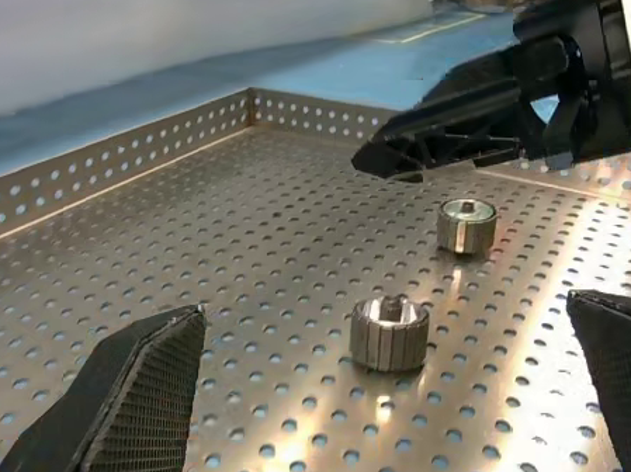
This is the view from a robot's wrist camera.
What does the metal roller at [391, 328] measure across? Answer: Roughly 3.3 cm
